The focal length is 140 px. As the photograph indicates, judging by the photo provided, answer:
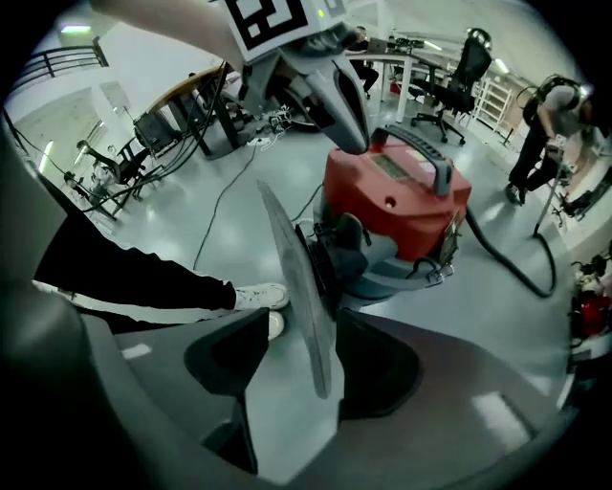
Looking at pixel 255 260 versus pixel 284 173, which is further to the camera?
pixel 284 173

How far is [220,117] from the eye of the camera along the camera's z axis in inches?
38.94

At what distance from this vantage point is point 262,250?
2.080ft

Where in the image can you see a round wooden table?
(183, 91)

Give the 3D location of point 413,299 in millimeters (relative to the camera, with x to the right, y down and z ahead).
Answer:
(430, 232, 471)

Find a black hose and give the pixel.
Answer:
[513,267]

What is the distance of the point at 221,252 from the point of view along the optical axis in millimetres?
662

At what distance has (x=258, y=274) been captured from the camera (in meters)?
0.59

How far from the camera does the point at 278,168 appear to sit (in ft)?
2.92

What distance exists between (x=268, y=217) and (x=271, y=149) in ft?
2.30

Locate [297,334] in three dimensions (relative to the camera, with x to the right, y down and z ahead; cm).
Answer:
(-2.8, 35.1, 48.4)

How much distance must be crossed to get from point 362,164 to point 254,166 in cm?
100.9

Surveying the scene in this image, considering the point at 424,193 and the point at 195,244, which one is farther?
the point at 195,244

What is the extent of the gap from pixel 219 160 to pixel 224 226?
0.85 meters

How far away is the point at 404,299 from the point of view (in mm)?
479

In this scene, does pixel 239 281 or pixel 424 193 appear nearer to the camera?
pixel 424 193

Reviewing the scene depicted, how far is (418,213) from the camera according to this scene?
0.399 ft

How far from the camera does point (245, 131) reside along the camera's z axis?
137.5 cm

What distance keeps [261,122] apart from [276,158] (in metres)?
1.05
